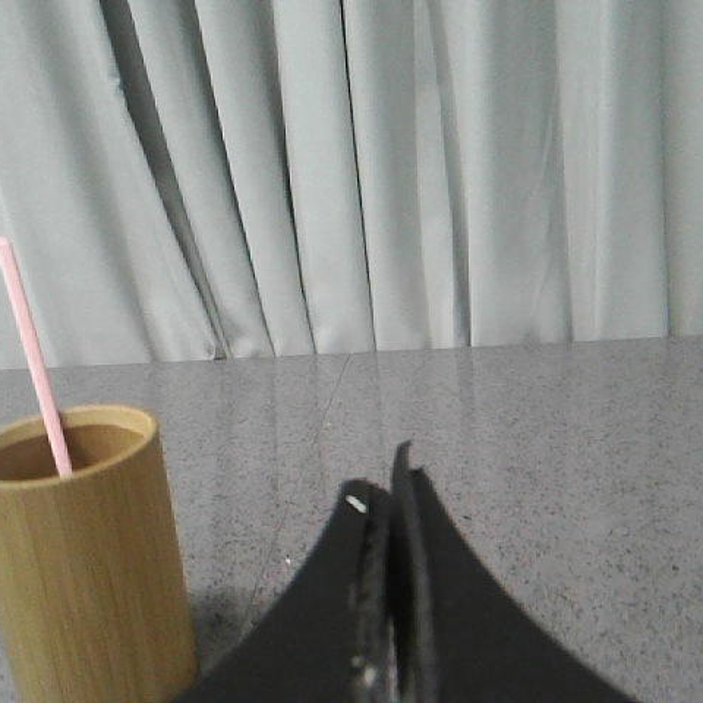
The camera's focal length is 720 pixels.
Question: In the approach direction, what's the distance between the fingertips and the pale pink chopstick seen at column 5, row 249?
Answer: About 0.242 meters, forward only.

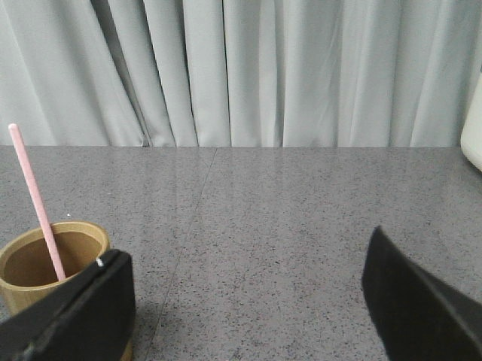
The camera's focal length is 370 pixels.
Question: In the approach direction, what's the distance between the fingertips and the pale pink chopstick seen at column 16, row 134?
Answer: About 0.191 meters, forward only.

